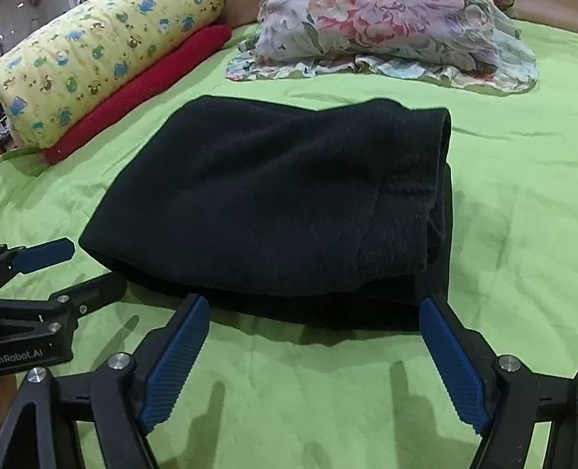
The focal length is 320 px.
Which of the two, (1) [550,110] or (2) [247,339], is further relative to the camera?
(1) [550,110]

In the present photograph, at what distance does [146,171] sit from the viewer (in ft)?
0.728

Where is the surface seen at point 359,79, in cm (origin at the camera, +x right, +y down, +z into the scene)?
(8.4, -18.9, 35.1)

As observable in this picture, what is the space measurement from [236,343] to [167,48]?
59.0 centimetres

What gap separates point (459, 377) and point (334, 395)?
8.7cm

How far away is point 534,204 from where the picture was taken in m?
0.174

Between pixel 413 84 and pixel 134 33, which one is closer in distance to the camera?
pixel 413 84

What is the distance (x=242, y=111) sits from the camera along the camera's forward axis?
0.227 m

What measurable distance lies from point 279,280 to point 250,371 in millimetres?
61

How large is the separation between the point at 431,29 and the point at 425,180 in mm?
268

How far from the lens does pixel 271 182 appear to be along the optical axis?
18.8 centimetres

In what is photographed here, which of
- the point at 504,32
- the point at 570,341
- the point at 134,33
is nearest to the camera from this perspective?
the point at 570,341

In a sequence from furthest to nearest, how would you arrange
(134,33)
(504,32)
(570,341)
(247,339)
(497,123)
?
(134,33) → (504,32) → (497,123) → (247,339) → (570,341)

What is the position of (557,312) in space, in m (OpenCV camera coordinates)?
(0.137, 0.044, 0.118)

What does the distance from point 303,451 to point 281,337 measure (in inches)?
2.77

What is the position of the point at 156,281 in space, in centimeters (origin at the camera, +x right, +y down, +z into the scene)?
(-9.9, 3.6, 22.2)

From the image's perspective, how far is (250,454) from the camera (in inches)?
5.45

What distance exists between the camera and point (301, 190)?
17.8 centimetres

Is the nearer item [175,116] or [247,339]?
[247,339]

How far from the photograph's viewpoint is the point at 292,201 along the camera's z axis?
0.177 metres

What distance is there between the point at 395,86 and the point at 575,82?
0.232 metres

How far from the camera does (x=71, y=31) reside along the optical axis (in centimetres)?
39.2

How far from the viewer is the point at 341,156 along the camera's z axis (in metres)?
0.173
